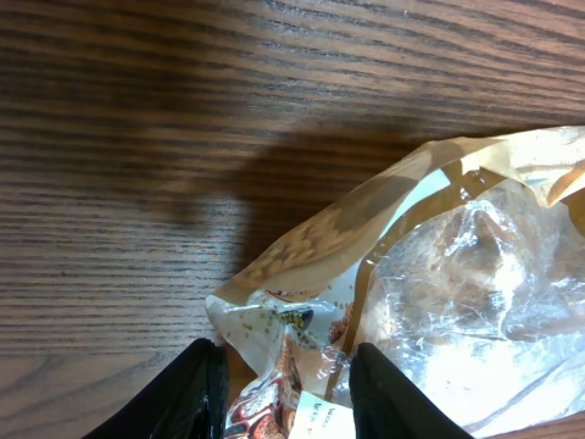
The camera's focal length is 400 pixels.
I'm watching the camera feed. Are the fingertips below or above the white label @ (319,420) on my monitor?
Above.
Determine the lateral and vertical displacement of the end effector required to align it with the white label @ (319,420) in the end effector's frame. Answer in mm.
9 mm right, 11 mm down.
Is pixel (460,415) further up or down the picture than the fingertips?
Down.
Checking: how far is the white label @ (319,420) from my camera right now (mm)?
93 mm.
